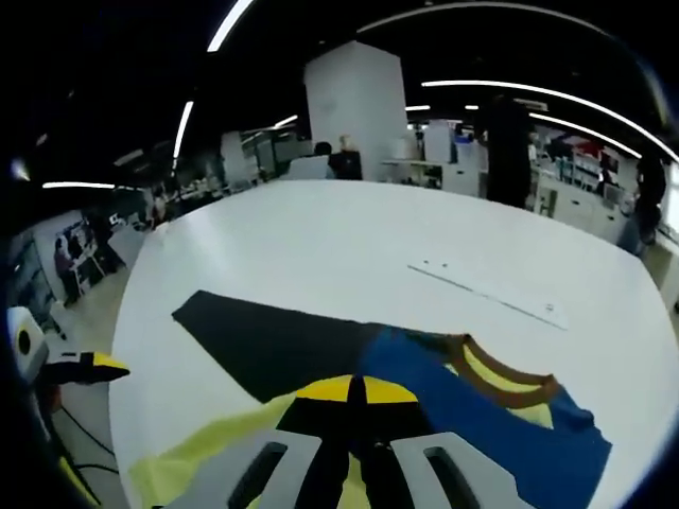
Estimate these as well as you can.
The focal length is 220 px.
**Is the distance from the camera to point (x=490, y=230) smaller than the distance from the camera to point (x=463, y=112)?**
yep

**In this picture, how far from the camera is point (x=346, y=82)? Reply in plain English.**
6.7 ft, roughly.

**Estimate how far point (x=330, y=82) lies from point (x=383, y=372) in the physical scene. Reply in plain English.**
approx 10.8 ft

